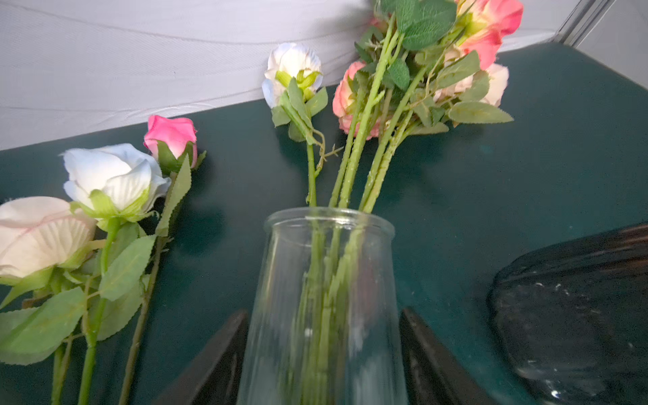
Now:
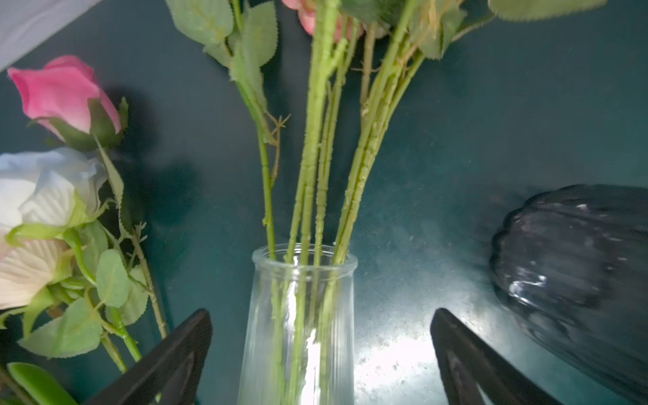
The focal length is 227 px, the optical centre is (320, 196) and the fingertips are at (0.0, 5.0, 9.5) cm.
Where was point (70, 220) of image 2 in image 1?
[126, 208]
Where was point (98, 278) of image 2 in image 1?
[111, 267]
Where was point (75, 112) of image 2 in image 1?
[176, 145]
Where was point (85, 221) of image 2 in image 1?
[132, 216]
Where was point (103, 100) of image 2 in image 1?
[194, 146]
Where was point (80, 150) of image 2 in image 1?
[162, 170]
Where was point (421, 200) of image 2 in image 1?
[419, 260]
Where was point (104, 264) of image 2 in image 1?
[127, 253]
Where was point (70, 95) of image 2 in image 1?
[178, 136]
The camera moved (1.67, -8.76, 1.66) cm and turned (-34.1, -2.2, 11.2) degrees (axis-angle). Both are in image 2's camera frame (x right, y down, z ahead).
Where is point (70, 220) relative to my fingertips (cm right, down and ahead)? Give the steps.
Match in image 1: (126, 208)
Lens distortion: small
Corrected for the turn = (126, 208) rotated by (34.1, 2.2, -11.2) degrees = (114, 106)
Parallax in y = 106 - 220 = -114 px
Pixels from centre = 106 - 196 = -90 px
Depth = (focal length * move down - pixels from centre * move ahead) / parallax = (227 * (-8.76) - (-90) * 1.66) / (-114) = (-1988.52 - (-149.4)) / (-114) = -1839.12 / (-114) = 16.1 cm
Right of the camera = (x - centre x) * depth / focal length = (70 - 320) * 16.1 / 227 = -17.7 cm
Down from the camera = (y - centre y) * depth / focal length = (220 - 196) * 16.1 / 227 = 1.7 cm
From the fingertips = (right, down, depth) - fingertips = (-17.7, 1.7, 16.1) - (0.0, 5.0, 9.5) = (-17.7, -3.3, 6.6) cm
Is that point where the fingertips would close? no
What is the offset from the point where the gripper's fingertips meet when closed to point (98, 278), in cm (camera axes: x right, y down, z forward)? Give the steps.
Match in image 1: (111, 267)
Lens distortion: small
Corrected for the turn = (111, 267) rotated by (34.1, 2.2, -11.2) degrees = (140, 165)
Parallax in y = 165 - 278 = -113 px
Pixels from centre = 165 - 196 = -31 px
Depth = (focal length * move down - pixels from centre * move ahead) / parallax = (227 * (-8.76) - (-31) * 1.66) / (-113) = (-1988.52 - (-51.46)) / (-113) = -1937.06 / (-113) = 17.1 cm
Right of the camera ~ -16.8 cm
Down from the camera ~ 5.8 cm
From the fingertips = (right, down, depth) - fingertips = (-16.8, 5.8, 17.1) - (0.0, 5.0, 9.5) = (-16.8, 0.8, 7.6) cm
Is that point where the fingertips would close? no
